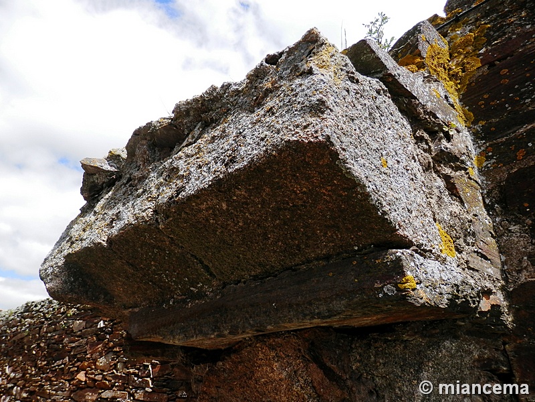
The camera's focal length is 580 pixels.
* **camera range to pixel (323, 258):** 4.5 feet.
* **line length pixel (323, 258) to the large stone block at (281, 207):** 0.6 feet.
* **the large stone block at (281, 207) depth estimate:** 4.3 feet.
* **pixel (492, 149) distance from lens:** 5.5 feet.
* **distance camera to pixel (307, 292):** 4.5 feet.
